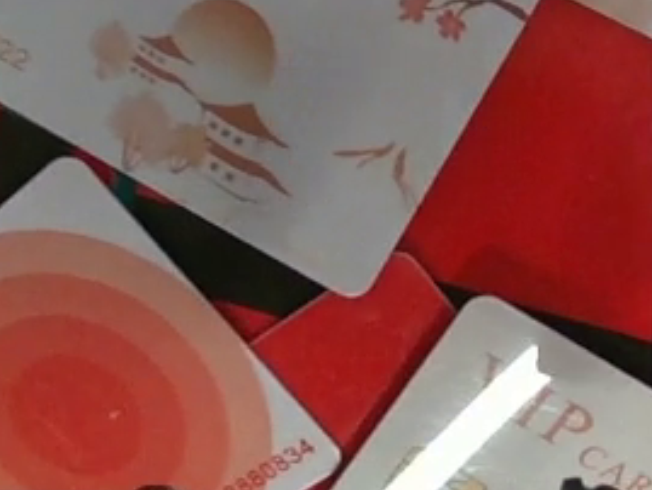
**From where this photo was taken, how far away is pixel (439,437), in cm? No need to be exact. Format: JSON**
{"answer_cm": 12}

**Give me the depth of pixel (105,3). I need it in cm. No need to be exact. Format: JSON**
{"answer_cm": 11}

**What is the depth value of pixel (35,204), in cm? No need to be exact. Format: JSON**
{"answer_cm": 12}

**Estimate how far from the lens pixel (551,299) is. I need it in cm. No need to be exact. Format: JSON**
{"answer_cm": 11}

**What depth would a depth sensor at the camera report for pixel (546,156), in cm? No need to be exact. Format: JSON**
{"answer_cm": 11}

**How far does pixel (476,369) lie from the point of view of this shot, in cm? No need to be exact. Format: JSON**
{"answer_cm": 12}

